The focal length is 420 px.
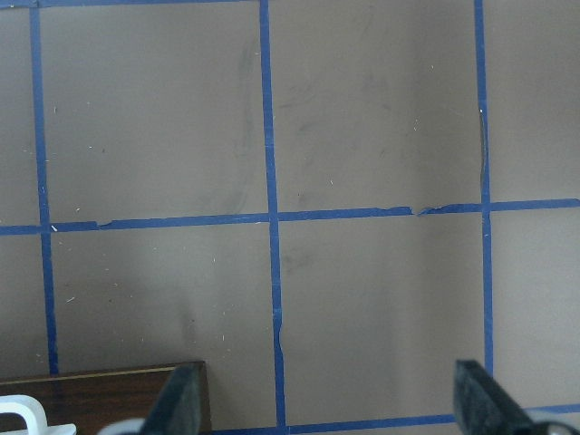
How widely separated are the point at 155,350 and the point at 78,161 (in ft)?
0.722

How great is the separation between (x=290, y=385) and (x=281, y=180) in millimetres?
228

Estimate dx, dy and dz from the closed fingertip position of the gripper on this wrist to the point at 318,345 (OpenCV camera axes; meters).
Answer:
(0.018, 0.083, 0.308)

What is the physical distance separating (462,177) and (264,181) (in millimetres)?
221

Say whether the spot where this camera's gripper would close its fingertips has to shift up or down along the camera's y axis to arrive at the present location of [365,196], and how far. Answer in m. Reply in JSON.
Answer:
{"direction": "up", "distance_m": 0.083}

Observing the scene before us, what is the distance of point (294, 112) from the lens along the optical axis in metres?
0.458

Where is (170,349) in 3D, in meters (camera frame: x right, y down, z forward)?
(-0.132, 0.143, 0.461)

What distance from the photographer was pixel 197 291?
0.460 meters

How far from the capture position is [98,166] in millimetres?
451

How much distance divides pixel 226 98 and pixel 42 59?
7.79 inches

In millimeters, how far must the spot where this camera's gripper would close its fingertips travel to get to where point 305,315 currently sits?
310

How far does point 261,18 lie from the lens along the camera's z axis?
17.81 inches

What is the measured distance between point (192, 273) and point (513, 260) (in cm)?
35.9

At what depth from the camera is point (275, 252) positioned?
463mm

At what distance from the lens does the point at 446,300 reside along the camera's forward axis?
47.3 centimetres

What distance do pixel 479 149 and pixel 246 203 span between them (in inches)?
10.50

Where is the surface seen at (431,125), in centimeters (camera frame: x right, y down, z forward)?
(15.6, -10.3, 46.5)

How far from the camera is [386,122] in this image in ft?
1.518

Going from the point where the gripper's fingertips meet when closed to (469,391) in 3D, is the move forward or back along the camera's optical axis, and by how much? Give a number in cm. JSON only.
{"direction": "back", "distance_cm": 2.9}

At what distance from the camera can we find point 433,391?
1.563 feet

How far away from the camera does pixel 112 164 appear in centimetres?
45.1

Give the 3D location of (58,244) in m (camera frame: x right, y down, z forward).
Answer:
(-0.250, 0.027, 0.452)
